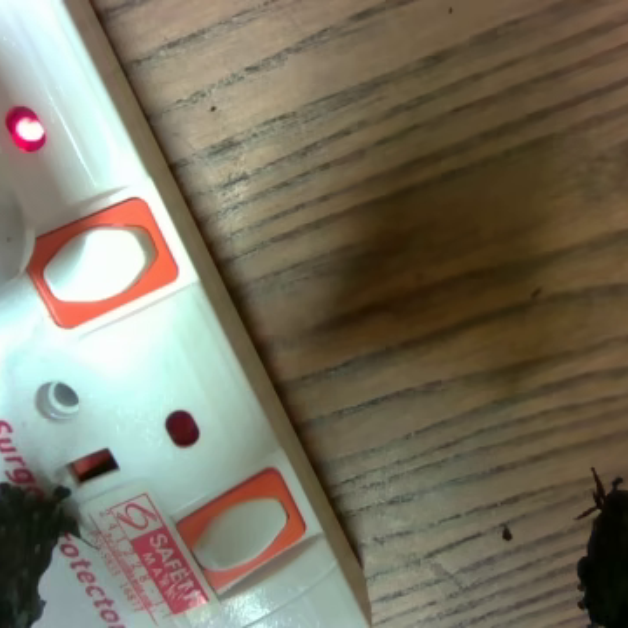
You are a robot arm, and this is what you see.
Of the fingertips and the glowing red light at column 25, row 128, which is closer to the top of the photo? The glowing red light at column 25, row 128
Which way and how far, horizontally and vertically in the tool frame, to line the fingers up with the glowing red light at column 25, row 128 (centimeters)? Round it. Left: 5 cm, up: 6 cm
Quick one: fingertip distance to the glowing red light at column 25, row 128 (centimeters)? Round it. About 8 cm
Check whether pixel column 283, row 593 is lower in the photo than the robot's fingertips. Yes
